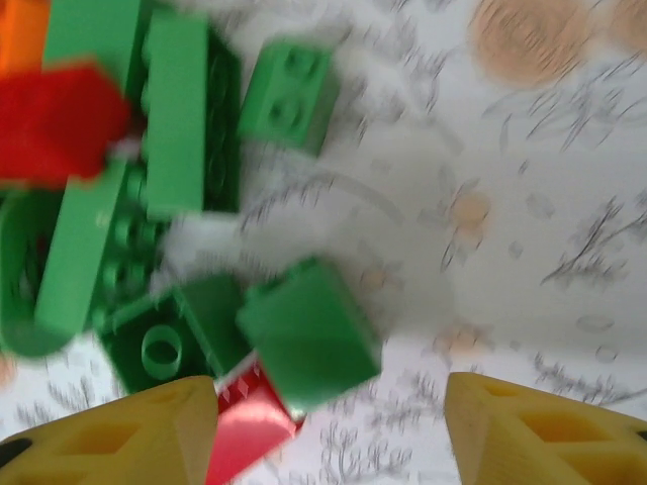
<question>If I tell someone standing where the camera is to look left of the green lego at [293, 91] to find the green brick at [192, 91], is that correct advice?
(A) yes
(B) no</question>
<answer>(A) yes</answer>
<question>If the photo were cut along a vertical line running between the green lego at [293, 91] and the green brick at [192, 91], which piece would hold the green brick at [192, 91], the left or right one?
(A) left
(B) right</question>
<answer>(A) left</answer>
